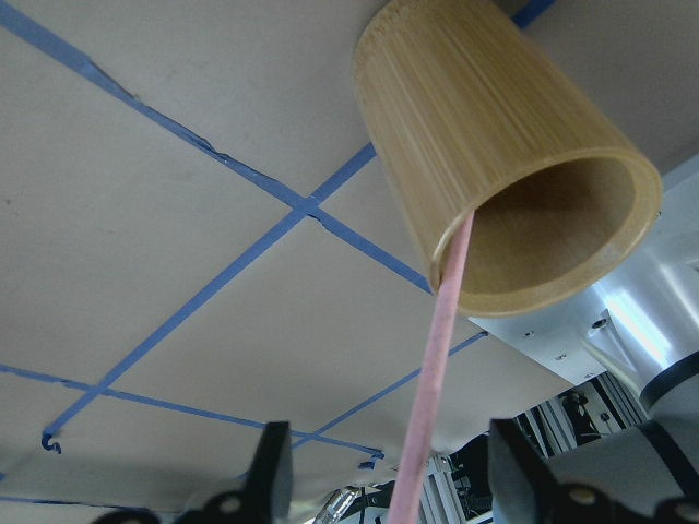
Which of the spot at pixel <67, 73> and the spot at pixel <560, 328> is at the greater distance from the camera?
spot at pixel <560, 328>
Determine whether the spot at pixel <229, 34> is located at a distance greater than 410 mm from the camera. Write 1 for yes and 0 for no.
0
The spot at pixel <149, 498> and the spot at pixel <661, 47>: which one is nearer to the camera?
spot at pixel <661, 47>
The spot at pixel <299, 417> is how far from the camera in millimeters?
530
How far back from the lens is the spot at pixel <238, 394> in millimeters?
465
